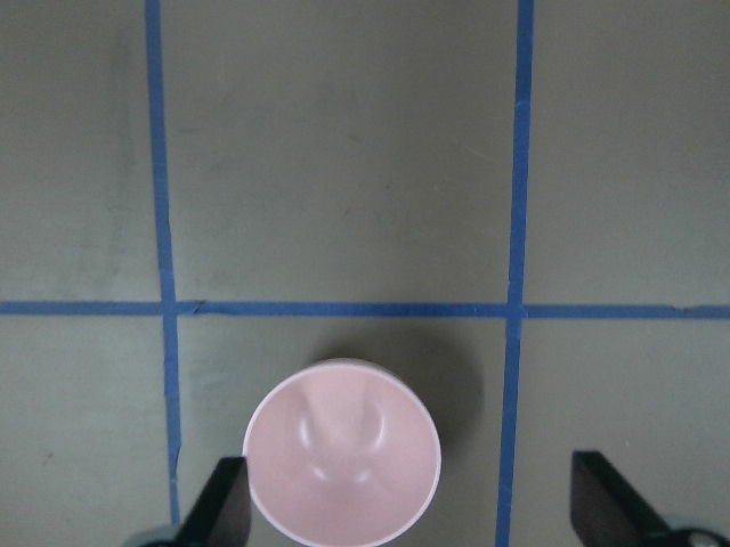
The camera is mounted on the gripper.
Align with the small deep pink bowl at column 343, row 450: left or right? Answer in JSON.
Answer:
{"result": "left"}
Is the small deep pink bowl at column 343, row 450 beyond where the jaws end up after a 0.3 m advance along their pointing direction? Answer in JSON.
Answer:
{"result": false}
